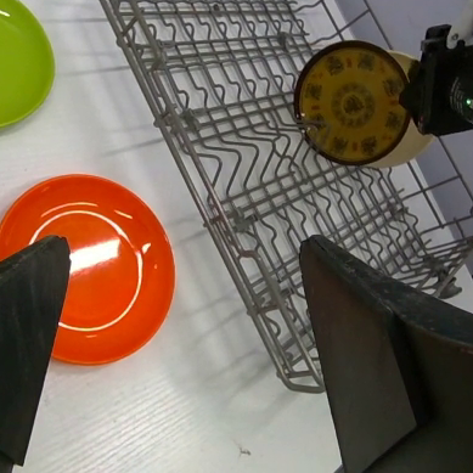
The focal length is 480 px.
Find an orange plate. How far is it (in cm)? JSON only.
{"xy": [122, 272], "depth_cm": 39.7}
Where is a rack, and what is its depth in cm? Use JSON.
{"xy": [219, 22], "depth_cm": 60.0}
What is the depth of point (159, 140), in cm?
47.8
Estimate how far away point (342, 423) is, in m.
0.107
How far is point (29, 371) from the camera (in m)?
0.115
